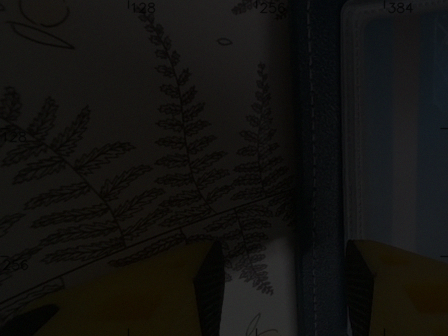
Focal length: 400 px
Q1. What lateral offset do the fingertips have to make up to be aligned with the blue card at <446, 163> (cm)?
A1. 4.8 cm to the right to line up with the blue card at <446, 163>.

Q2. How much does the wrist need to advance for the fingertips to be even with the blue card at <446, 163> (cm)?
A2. 2.8 cm along the approach axis.

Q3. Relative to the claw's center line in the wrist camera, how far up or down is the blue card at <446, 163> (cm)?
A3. Jog 0.8 cm up.

